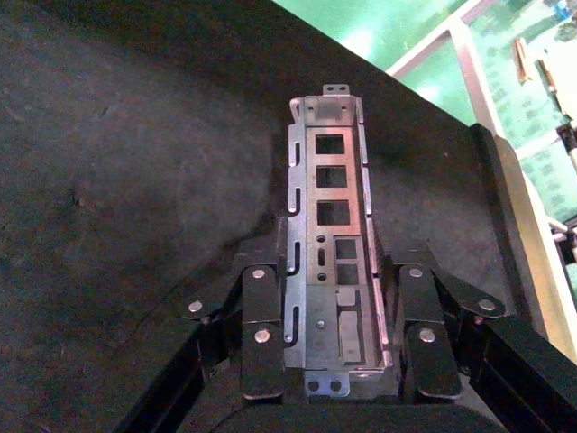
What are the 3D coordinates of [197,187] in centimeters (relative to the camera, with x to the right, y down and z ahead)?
(-3.4, -1.1, 15.1)

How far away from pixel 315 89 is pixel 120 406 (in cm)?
17.4

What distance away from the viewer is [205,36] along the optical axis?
0.17 metres

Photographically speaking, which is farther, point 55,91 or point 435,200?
point 435,200

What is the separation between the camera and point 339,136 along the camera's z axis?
181mm

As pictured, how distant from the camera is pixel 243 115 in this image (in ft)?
0.57

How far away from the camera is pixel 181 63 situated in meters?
0.16

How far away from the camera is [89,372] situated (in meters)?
0.12

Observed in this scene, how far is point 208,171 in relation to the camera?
156 millimetres

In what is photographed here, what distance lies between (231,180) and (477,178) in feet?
0.70

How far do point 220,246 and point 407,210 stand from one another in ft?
0.40

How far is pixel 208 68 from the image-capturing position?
0.17 m

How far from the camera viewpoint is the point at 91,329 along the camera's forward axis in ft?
0.39

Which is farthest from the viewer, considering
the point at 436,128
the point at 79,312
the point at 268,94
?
the point at 436,128

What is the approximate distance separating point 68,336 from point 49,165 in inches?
2.07

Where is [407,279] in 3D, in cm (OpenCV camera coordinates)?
(3.5, 1.9, 11.4)

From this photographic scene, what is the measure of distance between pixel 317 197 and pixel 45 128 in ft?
0.32

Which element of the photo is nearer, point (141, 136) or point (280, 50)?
point (141, 136)

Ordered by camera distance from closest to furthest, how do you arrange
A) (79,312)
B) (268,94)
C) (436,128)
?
(79,312) → (268,94) → (436,128)

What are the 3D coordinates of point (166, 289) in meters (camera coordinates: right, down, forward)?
(-0.041, 0.024, 0.134)

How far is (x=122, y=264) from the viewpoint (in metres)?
0.13

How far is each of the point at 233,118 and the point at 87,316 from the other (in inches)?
3.76
